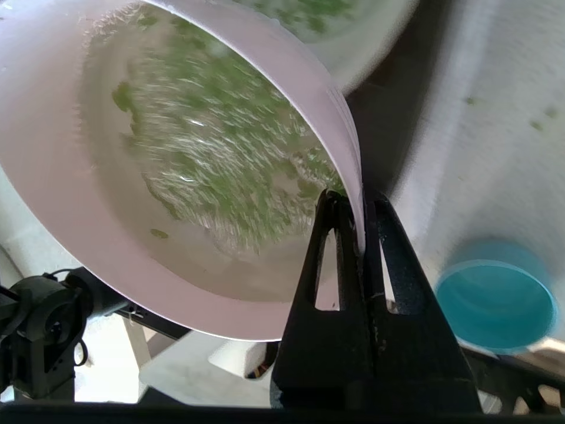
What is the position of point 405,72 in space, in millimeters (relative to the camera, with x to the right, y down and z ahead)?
(65, -74, 195)

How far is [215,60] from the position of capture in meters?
0.132

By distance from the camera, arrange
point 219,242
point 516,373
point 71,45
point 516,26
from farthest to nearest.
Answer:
1. point 516,373
2. point 516,26
3. point 219,242
4. point 71,45

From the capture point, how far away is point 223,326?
0.517ft

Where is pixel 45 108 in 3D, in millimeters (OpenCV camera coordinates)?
(-80, -35, 135)

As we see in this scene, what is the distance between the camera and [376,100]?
208 millimetres

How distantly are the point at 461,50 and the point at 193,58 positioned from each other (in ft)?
0.878

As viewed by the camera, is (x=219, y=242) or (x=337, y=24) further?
(x=337, y=24)

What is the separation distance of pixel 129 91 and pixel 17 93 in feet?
0.110

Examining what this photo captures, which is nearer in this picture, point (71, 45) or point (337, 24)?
point (71, 45)

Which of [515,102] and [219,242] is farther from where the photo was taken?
[515,102]

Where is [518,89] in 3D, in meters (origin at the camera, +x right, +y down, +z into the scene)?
(0.202, -0.105, 0.306)

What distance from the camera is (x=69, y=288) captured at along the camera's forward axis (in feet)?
1.785

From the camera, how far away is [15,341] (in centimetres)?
50.7

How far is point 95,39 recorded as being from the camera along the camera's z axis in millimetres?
127

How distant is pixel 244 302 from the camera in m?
0.165

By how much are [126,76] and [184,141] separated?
0.030m

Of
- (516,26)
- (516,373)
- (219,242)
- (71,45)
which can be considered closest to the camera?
(71,45)

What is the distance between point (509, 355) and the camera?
412mm

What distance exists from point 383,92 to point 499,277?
283mm

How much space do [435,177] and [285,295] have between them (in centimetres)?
27.4

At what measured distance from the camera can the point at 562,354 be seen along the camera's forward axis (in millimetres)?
390

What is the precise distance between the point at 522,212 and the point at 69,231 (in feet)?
1.233
